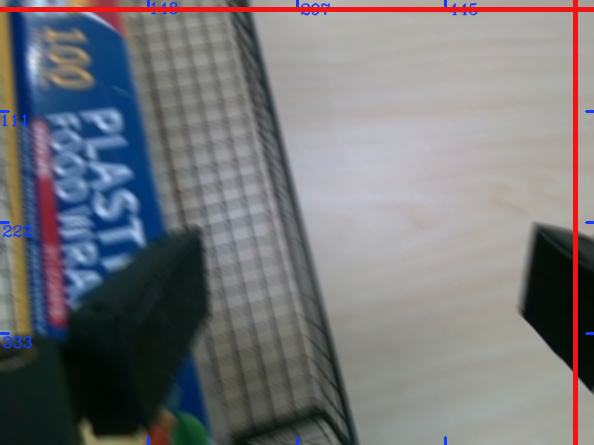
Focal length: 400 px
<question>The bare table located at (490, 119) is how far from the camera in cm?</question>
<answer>28.9</answer>
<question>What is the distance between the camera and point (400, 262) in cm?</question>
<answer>26.4</answer>
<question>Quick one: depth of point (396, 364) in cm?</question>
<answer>25.5</answer>
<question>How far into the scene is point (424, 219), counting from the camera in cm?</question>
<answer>27.1</answer>
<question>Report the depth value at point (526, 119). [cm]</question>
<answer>29.3</answer>
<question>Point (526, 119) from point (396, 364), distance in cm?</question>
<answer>20.6</answer>
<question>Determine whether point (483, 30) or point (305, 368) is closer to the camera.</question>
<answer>point (305, 368)</answer>
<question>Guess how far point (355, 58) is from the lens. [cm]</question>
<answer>28.1</answer>
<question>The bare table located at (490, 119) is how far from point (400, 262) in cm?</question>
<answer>13.0</answer>
